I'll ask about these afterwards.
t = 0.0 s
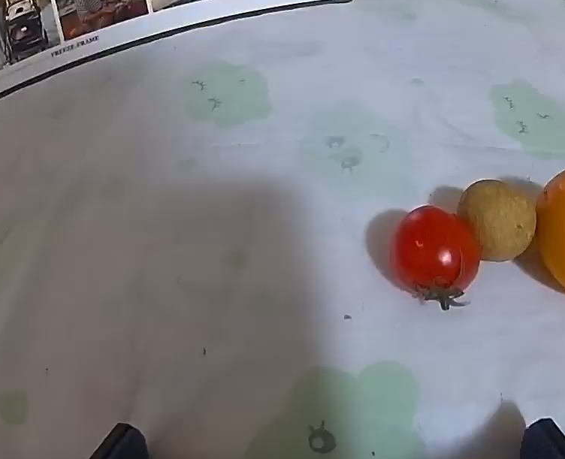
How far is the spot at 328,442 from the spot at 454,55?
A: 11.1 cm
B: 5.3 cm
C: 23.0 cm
C

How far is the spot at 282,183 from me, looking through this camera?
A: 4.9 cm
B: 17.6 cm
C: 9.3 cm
B

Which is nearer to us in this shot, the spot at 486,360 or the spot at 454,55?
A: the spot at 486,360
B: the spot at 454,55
A

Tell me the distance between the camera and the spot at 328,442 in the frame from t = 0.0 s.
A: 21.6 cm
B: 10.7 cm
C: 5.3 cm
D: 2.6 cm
B

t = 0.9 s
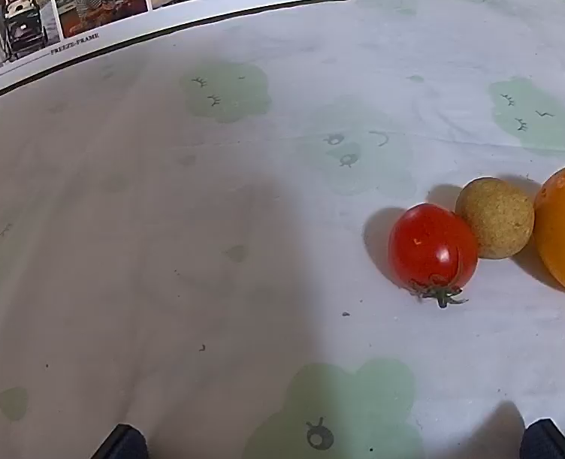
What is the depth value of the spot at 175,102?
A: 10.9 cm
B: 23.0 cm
B

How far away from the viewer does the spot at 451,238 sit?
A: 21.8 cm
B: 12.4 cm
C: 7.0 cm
B

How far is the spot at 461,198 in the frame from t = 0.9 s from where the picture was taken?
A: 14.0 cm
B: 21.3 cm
A

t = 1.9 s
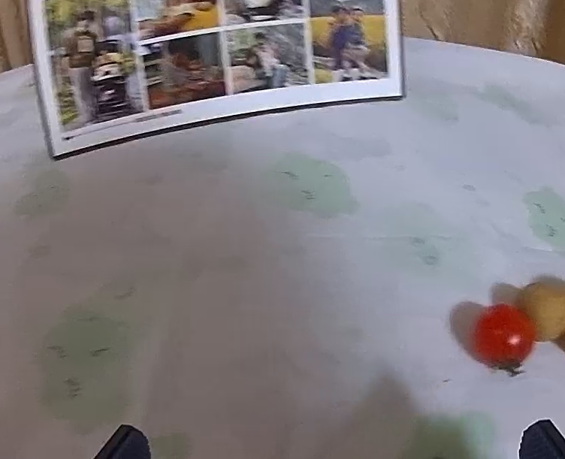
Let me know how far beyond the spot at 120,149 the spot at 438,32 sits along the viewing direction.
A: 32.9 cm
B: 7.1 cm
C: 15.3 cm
A

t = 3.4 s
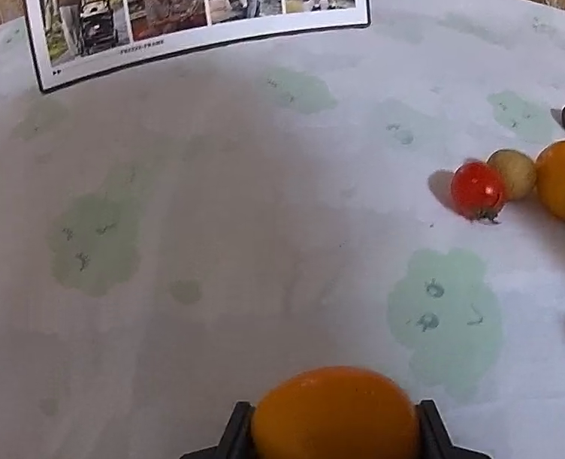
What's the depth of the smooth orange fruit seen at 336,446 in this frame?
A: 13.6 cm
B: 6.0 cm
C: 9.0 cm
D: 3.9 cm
C

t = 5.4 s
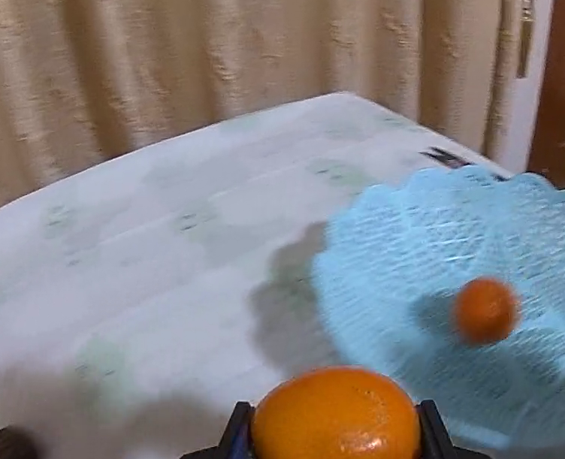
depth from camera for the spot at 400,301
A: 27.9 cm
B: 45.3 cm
A

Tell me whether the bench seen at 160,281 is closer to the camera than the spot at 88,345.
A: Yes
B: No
B

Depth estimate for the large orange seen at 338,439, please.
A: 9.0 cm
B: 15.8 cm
A

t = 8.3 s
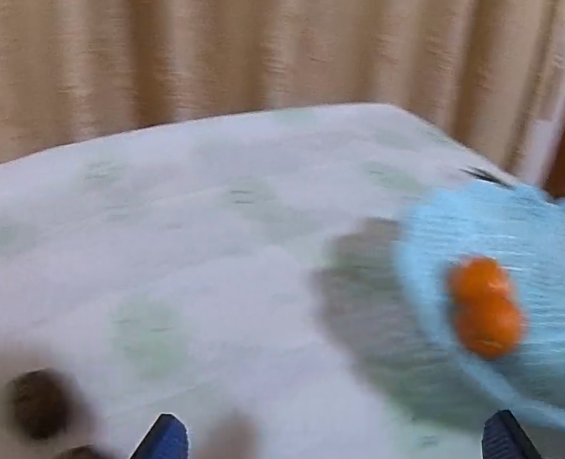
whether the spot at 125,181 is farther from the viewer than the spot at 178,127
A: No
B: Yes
A

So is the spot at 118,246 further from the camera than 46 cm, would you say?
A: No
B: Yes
A

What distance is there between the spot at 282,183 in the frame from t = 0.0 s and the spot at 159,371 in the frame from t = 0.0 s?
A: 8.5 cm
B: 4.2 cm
A

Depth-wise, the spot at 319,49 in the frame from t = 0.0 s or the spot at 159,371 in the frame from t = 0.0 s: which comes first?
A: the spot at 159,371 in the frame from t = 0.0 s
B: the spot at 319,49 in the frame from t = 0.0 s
A

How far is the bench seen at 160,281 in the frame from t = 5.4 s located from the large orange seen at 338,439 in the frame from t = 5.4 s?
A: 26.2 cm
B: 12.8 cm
A

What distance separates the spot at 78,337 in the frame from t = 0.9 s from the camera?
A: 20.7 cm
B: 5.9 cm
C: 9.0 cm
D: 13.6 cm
D

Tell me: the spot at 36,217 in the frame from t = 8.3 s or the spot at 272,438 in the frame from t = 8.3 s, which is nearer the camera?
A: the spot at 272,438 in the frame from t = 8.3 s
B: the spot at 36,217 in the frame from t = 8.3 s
A

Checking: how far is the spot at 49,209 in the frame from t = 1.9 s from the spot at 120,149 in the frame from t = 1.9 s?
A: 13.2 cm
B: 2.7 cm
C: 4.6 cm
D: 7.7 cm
D

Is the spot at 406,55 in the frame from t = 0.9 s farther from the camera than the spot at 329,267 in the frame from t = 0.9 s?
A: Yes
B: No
A

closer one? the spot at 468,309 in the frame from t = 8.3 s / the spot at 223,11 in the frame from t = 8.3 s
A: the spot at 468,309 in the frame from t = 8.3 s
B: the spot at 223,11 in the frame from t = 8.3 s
A

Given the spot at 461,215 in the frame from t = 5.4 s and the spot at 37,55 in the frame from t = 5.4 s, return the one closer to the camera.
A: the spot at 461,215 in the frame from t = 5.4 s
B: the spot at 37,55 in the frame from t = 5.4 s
A

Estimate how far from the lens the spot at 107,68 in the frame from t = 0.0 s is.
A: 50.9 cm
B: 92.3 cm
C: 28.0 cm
C

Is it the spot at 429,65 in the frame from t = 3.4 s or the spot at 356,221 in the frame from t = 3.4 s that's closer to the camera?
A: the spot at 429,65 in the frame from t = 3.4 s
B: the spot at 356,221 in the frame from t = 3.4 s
B

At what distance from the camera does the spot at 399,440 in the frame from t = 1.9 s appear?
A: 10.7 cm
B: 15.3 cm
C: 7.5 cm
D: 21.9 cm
B

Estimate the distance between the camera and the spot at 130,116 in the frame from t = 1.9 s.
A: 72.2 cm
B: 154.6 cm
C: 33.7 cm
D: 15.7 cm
C

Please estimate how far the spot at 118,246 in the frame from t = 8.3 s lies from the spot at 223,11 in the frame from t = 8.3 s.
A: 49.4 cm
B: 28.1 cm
A

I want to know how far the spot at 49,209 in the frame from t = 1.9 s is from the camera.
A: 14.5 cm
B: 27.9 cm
B

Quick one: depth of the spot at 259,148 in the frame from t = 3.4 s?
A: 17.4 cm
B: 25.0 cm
B

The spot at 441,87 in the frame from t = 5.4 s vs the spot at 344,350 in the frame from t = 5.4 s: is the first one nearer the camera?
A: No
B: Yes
A

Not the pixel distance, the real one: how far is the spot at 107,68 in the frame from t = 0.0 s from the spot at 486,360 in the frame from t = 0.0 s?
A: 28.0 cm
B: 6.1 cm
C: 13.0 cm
A

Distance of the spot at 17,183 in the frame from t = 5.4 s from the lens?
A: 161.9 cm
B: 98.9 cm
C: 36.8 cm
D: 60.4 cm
D

